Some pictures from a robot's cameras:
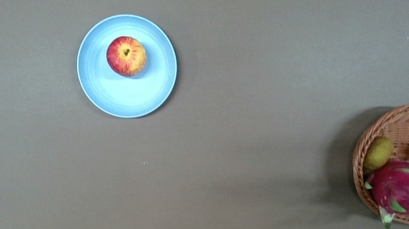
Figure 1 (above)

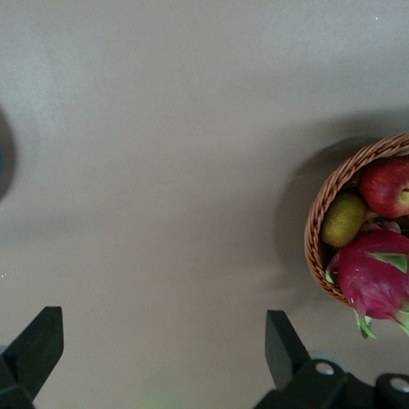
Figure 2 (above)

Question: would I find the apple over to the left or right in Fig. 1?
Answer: Left

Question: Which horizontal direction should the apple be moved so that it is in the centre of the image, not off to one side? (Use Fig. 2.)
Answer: Left

